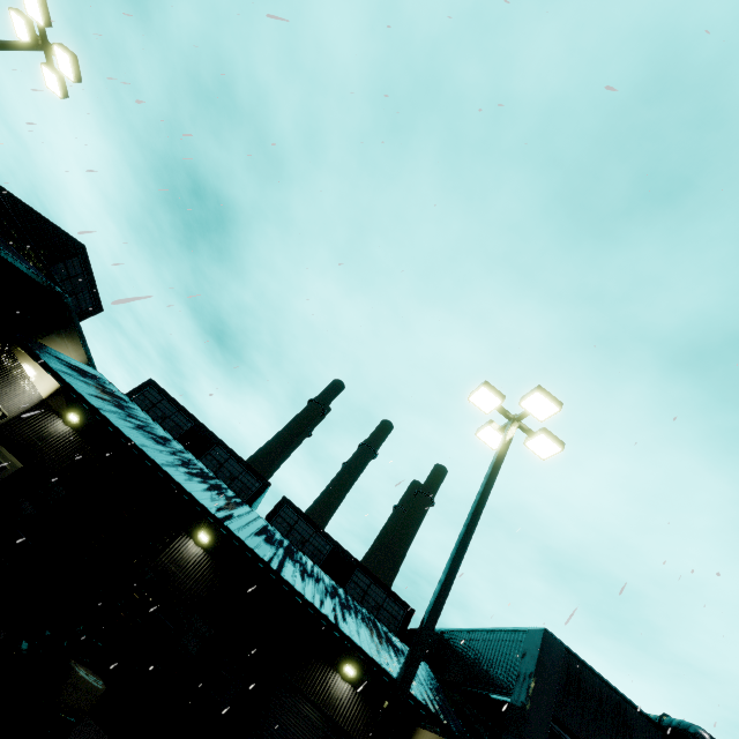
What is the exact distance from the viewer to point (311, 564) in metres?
19.2

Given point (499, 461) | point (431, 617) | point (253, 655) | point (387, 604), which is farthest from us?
point (387, 604)

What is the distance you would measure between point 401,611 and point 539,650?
424 inches

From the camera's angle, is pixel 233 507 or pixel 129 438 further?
pixel 233 507

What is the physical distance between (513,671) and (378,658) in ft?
18.6

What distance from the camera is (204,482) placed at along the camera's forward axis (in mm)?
17281

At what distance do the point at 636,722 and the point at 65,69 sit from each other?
2928 centimetres

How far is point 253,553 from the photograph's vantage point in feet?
44.5

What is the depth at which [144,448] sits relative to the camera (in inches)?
575

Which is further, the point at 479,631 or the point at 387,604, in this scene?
the point at 387,604

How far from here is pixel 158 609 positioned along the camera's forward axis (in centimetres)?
1223

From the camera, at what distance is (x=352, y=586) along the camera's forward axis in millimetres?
22688

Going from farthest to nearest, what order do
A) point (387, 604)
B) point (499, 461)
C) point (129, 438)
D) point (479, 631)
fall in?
1. point (387, 604)
2. point (479, 631)
3. point (129, 438)
4. point (499, 461)

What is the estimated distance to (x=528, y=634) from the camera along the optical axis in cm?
1510

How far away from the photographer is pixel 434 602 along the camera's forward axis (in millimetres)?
6090

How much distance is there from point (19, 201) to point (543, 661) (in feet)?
104

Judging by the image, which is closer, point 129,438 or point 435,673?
point 129,438

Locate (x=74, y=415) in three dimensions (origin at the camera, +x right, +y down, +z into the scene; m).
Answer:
(-15.41, 2.38, 19.30)

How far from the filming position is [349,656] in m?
18.0

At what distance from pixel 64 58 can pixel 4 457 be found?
17.1 metres

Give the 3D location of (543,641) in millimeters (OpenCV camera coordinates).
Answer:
(6720, 10516, 14289)

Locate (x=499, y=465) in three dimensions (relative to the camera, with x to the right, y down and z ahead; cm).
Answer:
(286, 212, 814)

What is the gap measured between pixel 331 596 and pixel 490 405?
41.7 feet
